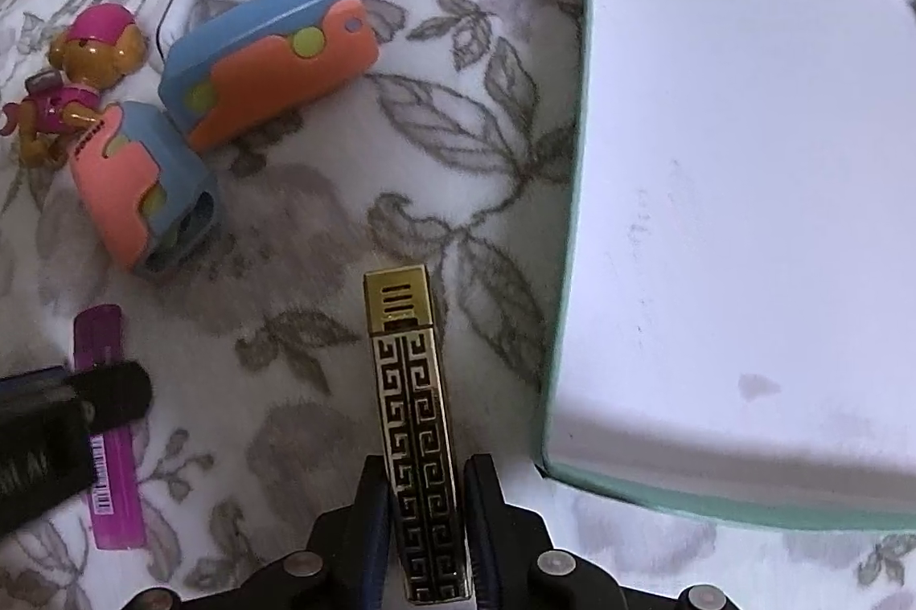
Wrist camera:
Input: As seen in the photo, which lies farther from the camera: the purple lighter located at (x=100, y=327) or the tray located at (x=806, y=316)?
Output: The purple lighter
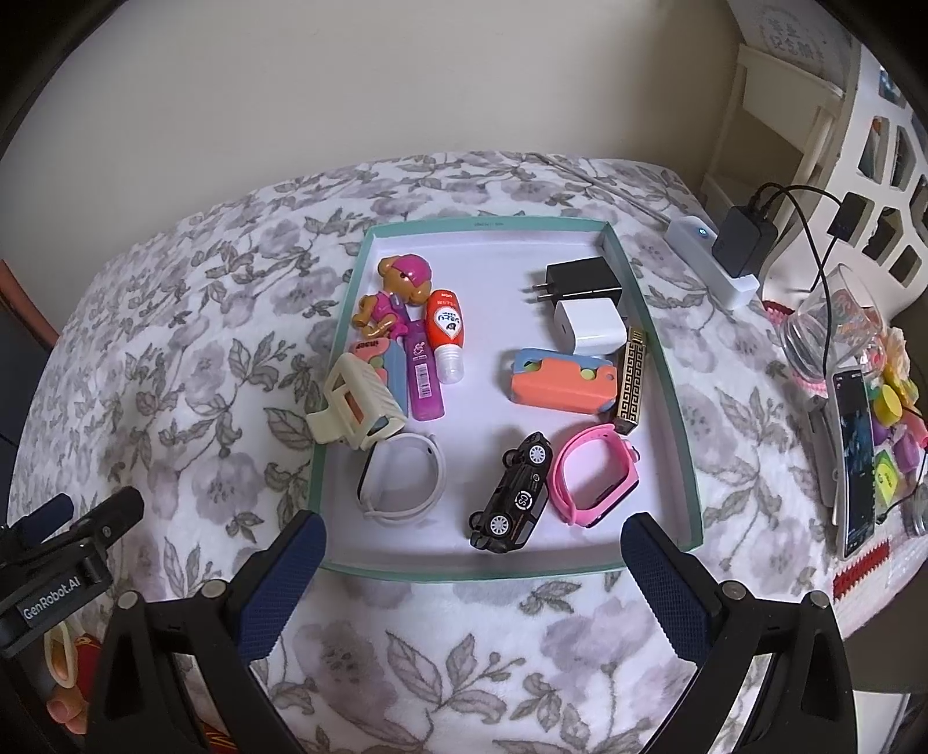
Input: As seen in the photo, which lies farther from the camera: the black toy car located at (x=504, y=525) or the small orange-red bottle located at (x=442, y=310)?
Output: The small orange-red bottle
